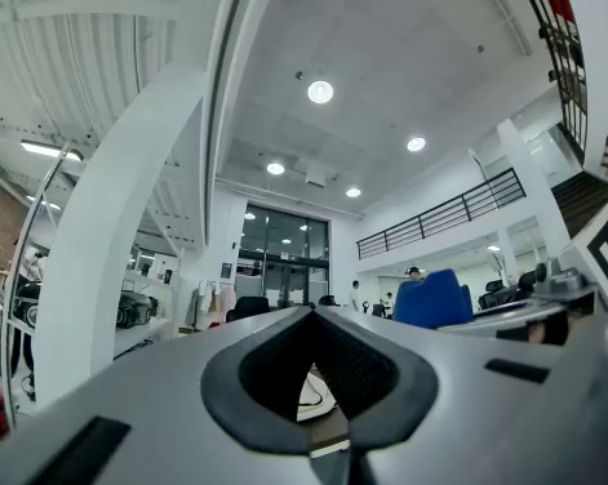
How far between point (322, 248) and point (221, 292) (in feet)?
13.041

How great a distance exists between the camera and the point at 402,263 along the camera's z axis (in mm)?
6093

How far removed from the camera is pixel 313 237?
24.883 feet

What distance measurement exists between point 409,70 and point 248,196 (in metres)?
6.147

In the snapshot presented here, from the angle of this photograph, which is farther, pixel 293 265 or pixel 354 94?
pixel 293 265

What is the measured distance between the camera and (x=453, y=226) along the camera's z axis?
4.466 meters

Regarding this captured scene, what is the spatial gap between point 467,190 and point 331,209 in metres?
4.843

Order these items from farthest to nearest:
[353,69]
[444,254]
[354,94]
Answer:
[444,254], [354,94], [353,69]

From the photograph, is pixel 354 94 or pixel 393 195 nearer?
pixel 354 94

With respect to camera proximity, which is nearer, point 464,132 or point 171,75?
point 171,75

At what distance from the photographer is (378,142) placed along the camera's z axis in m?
5.301

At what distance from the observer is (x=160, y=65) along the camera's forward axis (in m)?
0.957

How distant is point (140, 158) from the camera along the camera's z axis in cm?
61.8

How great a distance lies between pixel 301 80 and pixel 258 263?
5527 mm

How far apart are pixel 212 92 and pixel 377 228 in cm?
698.7

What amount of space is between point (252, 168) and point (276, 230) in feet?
8.009

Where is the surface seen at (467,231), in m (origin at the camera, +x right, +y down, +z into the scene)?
(4.179, -0.144, 4.085)

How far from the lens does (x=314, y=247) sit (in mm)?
7483

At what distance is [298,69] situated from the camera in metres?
3.419

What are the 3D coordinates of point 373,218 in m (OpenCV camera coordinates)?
(2.807, -0.923, 7.505)

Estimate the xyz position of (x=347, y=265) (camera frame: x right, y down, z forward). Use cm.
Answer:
(168.6, 89.3, 745.7)

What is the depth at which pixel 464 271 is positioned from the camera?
569.3cm

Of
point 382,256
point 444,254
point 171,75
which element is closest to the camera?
point 171,75
